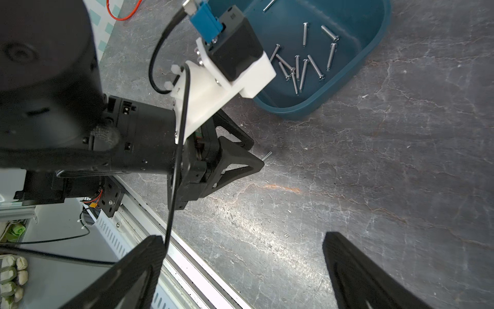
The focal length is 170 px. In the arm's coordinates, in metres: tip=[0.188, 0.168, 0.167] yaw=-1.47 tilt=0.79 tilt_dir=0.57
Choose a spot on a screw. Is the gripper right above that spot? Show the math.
Screw: at (314, 66)
Where the gripper would land: (292, 214)
Error right in the picture ≈ 0.043 m
Error up in the picture ≈ 0.196 m
Picture right, in the arm's axes = (cos(yaw), sin(yaw)) = (cos(-1.47), sin(-1.47)) = (0.101, -0.995)
Picture up, in the arm's axes = (-sin(yaw), cos(yaw)) = (0.995, 0.101)
Move = error right × picture right + error up × picture up = 0.043 × (0.101, -0.995) + 0.196 × (0.995, 0.101) = (0.199, -0.023) m
Target = tip + move = (0.188, 0.168) + (0.199, -0.023) = (0.387, 0.145) m
Distance to move = √(0.199² + (-0.023)²) = 0.200 m
Lined up (within 0.02 m)? 0.200 ≥ 0.02, so no
